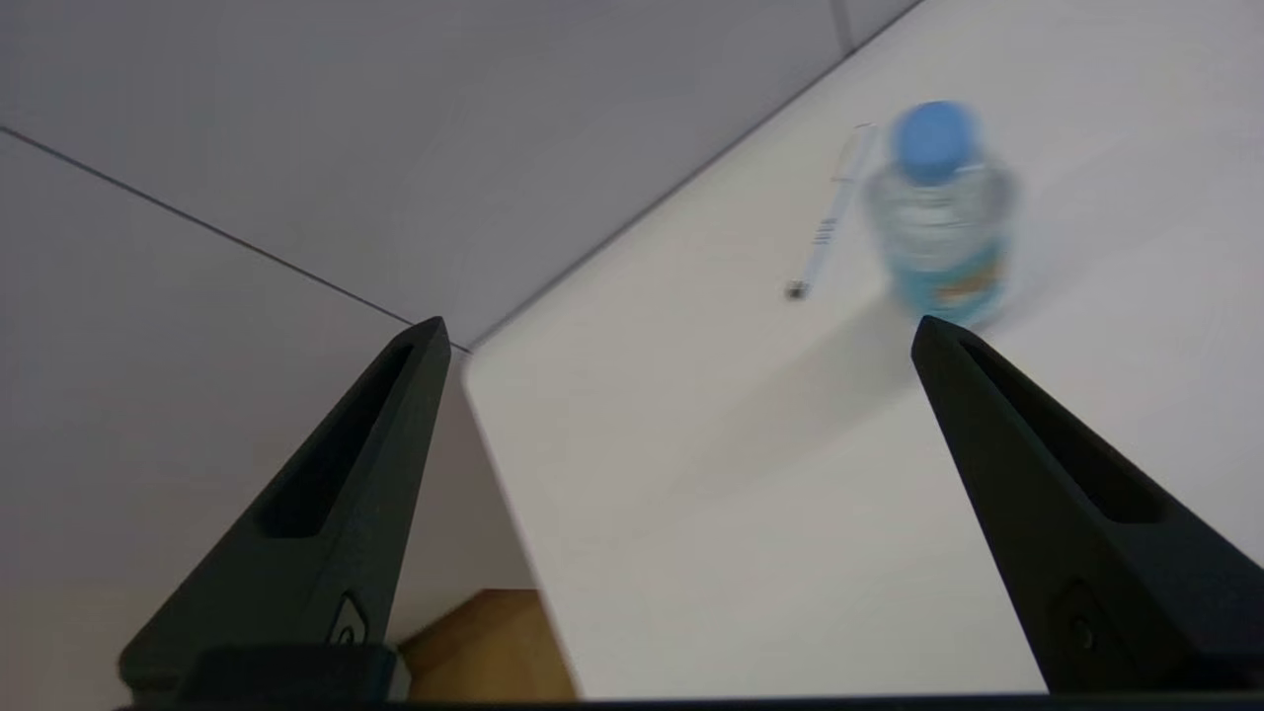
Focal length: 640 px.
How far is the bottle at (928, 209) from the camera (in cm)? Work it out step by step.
True size: about 6.7 cm
Edge pixels: (866, 201), (1010, 221)
Size in pixels = sqrt((1010 - 866)^2 + (221 - 201)^2) = 145 px
Depth = focal length * true size / size in pixels = 640 * 6.7 / 145 = 29.6 cm
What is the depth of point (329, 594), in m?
0.07
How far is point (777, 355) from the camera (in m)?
0.45
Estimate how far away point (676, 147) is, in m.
0.50
